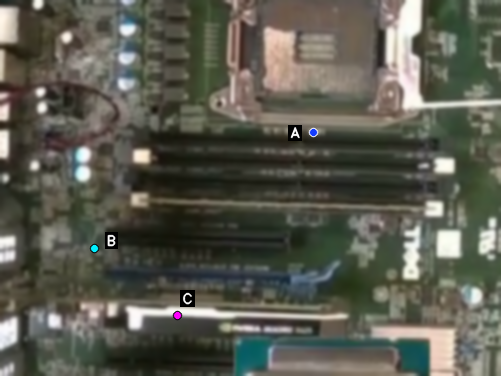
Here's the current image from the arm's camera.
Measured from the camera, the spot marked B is 13.6 inches away.
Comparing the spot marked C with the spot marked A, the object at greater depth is the spot marked A.
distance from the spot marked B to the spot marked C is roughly 3.6 inches
